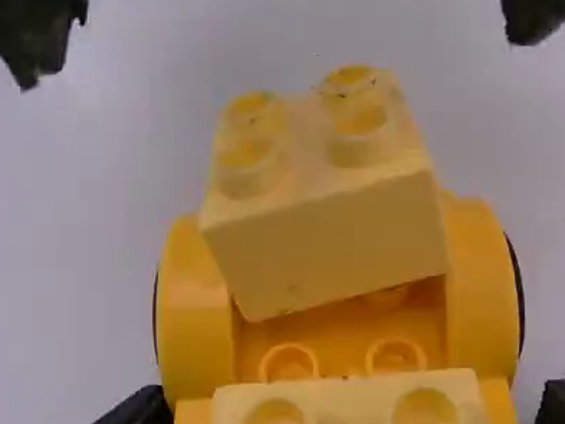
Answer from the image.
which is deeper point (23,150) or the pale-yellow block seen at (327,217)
point (23,150)

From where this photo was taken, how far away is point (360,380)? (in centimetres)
6.6

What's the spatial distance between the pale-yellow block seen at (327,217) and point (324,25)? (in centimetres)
13.3

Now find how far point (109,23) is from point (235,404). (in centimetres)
17.1

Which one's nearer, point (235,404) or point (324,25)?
point (235,404)

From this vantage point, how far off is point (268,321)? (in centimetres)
8.7

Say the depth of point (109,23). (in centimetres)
20.3

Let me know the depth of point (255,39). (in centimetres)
19.0

